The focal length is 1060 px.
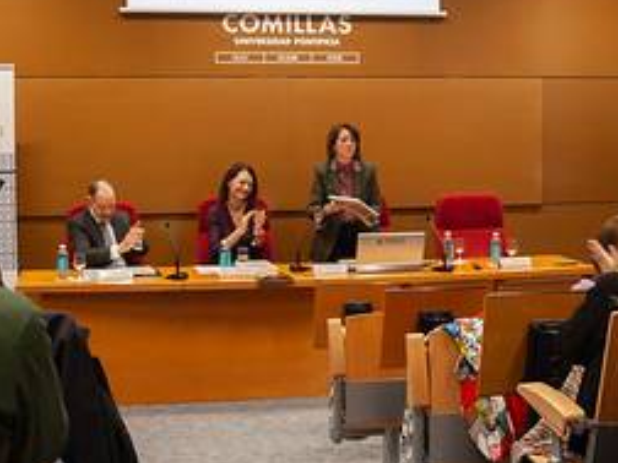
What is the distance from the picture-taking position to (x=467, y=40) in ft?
25.2

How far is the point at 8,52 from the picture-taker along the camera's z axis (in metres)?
6.93

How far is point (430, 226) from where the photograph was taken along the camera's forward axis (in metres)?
7.70

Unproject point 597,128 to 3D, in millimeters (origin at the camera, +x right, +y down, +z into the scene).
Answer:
(2140, -776, 8030)

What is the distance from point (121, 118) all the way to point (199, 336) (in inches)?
90.8

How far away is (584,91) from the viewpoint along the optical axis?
7976 millimetres

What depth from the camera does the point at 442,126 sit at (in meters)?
7.65

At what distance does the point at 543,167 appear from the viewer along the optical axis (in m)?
7.90

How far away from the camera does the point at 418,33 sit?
756 centimetres

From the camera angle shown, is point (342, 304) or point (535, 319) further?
point (342, 304)

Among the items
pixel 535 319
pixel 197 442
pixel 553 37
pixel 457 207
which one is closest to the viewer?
pixel 535 319

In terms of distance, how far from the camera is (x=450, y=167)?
7.68 meters

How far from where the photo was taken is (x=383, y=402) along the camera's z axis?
435 cm

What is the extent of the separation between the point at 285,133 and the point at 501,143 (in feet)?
5.26

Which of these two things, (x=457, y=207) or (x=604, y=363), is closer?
(x=604, y=363)

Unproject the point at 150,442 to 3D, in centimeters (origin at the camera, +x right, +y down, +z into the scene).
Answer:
(-72, 94, 486)

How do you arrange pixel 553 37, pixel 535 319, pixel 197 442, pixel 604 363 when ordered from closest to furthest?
pixel 604 363
pixel 535 319
pixel 197 442
pixel 553 37

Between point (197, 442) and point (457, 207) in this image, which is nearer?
point (197, 442)

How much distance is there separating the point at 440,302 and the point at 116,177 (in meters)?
3.69

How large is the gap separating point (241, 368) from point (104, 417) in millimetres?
2889

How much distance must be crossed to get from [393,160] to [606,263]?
164 inches

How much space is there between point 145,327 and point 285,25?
9.40 feet

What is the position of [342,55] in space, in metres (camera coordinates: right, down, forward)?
(0.23, -1.24, 7.43)
